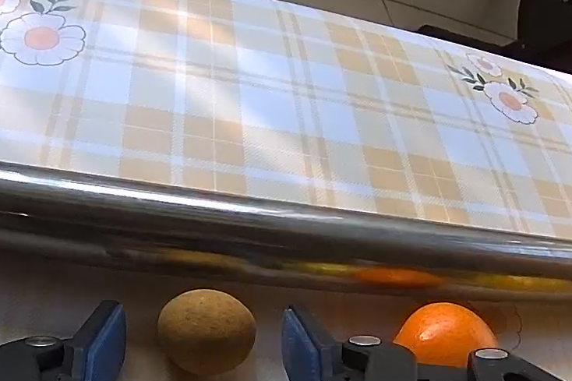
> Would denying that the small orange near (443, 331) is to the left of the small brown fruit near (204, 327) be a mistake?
no
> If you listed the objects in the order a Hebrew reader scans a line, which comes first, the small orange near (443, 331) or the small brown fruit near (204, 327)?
the small orange
